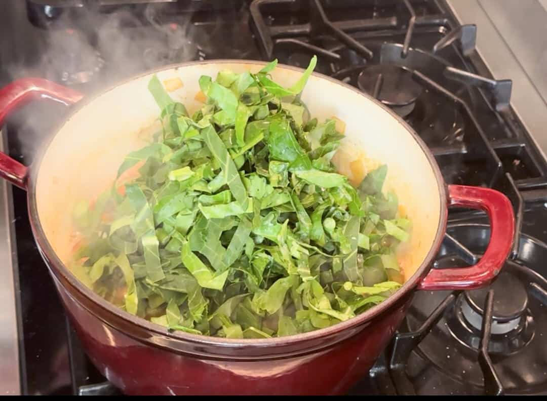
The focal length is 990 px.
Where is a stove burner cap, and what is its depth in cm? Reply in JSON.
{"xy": [501, 306], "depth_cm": 74.8}
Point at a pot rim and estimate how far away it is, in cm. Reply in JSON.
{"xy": [201, 338], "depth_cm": 59.4}
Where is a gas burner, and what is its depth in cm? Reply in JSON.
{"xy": [503, 313], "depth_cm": 74.3}
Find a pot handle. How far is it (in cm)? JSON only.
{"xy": [495, 245], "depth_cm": 66.6}
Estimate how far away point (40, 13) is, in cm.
94.6
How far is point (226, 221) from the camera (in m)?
0.68
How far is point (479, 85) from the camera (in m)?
0.91
